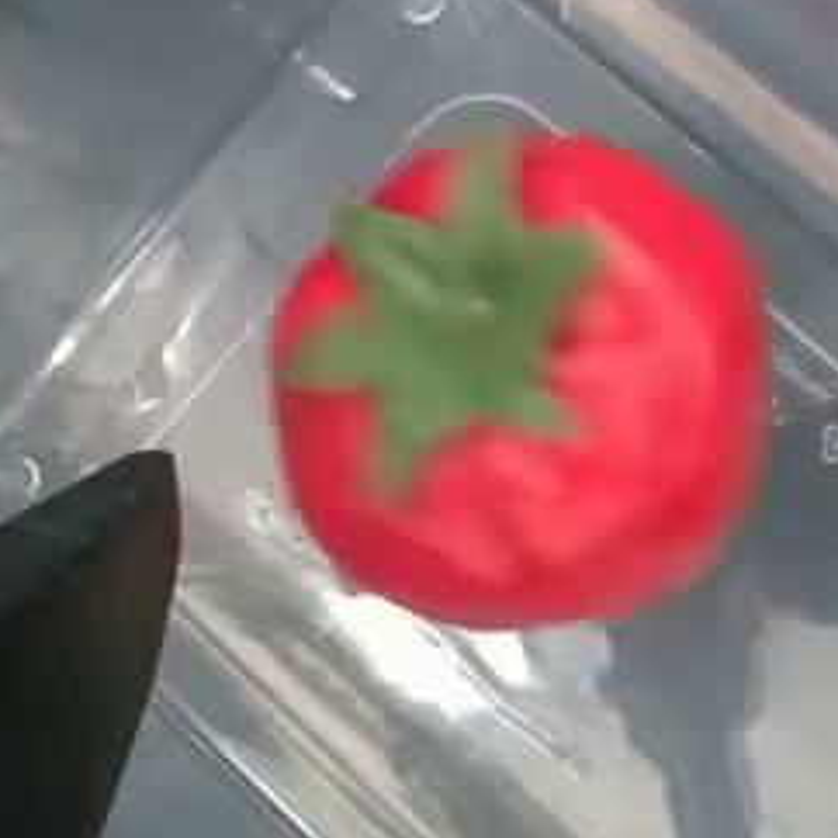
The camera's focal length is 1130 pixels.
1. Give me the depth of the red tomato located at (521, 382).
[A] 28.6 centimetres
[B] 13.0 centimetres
B
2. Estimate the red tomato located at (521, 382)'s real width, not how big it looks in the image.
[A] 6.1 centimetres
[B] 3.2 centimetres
A
